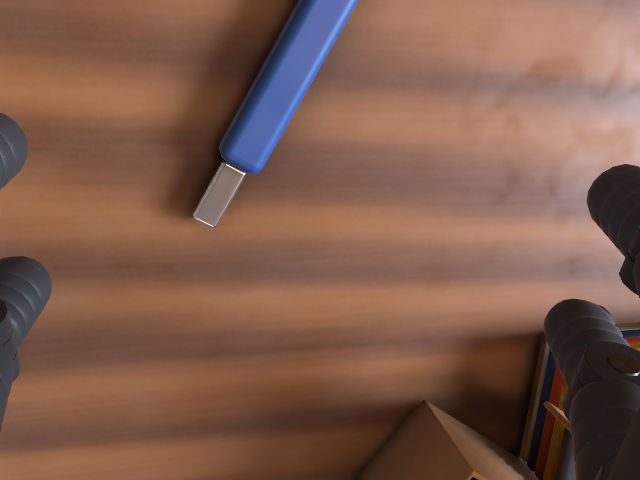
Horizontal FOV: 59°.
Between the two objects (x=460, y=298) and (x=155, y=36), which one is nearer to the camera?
(x=155, y=36)

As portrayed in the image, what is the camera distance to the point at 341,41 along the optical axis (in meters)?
0.25

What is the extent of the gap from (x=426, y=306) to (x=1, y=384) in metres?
0.23

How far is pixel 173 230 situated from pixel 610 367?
19.2 cm

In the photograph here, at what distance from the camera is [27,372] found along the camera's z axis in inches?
10.48

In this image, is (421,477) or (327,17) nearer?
(327,17)

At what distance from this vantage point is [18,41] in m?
0.22

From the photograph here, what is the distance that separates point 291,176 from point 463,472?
0.16 metres

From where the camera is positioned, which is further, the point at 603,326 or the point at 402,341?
the point at 402,341

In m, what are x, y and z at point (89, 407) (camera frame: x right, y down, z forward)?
(-0.113, 0.082, 0.279)

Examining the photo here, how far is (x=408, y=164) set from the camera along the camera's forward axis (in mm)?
276

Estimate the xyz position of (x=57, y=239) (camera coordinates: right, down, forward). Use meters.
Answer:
(-0.115, 0.000, 0.250)

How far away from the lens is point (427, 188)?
283 mm

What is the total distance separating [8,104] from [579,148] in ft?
0.88

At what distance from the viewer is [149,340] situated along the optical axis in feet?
0.90

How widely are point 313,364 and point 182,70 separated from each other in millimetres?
160

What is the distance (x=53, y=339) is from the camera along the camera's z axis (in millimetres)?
264

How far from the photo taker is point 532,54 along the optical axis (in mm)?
272

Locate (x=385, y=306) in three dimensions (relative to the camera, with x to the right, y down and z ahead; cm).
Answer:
(3.4, 3.5, 29.9)

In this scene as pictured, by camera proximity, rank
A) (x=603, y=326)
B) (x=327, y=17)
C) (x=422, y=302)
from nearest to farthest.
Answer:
1. (x=603, y=326)
2. (x=327, y=17)
3. (x=422, y=302)

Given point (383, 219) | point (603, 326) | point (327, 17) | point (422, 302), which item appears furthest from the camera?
point (422, 302)

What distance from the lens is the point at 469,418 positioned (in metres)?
0.34

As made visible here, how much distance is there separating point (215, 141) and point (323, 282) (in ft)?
0.29
